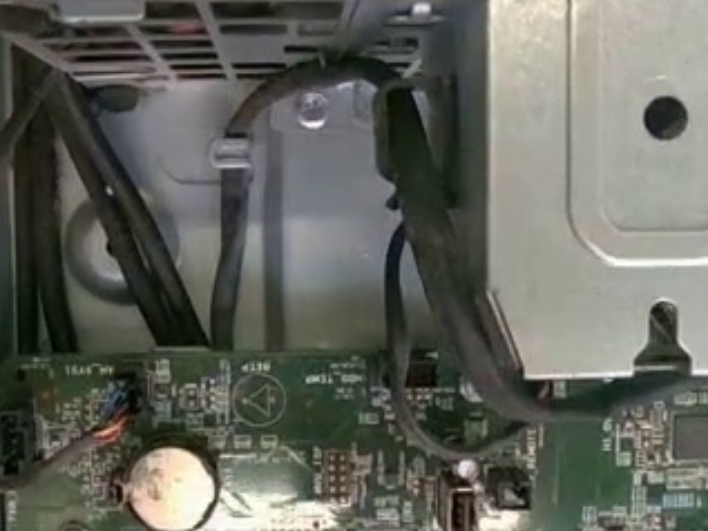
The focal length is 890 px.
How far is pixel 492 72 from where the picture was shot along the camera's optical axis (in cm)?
12.3

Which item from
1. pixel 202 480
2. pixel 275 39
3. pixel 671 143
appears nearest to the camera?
pixel 671 143

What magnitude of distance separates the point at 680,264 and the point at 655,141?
17 mm

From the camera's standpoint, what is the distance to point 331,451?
0.209 metres

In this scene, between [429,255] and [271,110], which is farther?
[271,110]

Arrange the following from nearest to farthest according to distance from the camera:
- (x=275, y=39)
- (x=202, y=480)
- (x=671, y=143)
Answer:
(x=671, y=143) < (x=275, y=39) < (x=202, y=480)

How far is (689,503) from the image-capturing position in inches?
8.53

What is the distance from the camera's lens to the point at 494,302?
0.410ft

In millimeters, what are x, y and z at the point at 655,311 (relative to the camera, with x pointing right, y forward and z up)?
(43, 128, -7)

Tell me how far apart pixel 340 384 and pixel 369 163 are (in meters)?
0.055

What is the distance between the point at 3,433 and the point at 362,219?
0.323ft

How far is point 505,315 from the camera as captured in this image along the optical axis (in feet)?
0.410

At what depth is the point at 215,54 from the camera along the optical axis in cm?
17.3

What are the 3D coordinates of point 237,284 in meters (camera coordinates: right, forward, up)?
(-0.029, 0.218, -0.005)

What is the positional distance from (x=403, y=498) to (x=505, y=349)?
9.4cm

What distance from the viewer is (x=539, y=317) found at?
0.125 m

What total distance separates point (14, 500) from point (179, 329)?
0.056 m

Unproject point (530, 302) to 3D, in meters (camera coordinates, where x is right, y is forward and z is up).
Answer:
(0.024, 0.125, -0.005)

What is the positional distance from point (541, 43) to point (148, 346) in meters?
0.134

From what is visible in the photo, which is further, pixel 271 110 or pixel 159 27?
pixel 271 110

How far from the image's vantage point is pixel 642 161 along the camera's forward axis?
125 mm

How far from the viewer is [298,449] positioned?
208 mm
